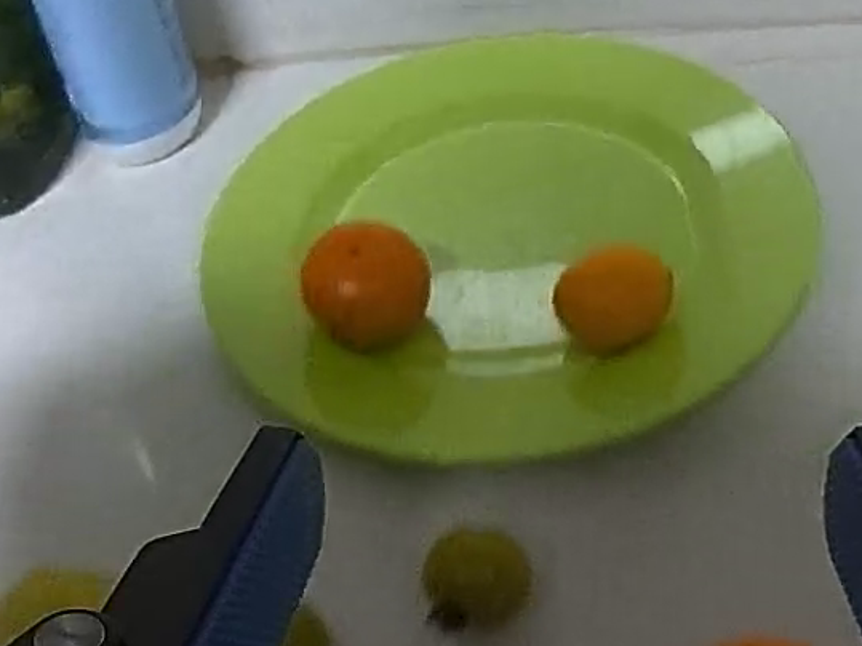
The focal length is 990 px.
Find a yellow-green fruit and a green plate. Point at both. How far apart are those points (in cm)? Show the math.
Yellow-green fruit: at (475, 573), depth ≈ 23.5 cm
Green plate: at (510, 154), depth ≈ 39.6 cm
Difference across the image ≈ 10.9 cm
Depth difference = 39.6 − 23.5 = 16.1 cm
Straight-line distance = √(difference across the image² + depth difference²) = √(10.9² + 16.1²) = 19.4 cm
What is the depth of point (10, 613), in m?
0.20
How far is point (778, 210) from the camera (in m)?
0.34
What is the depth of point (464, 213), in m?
0.37
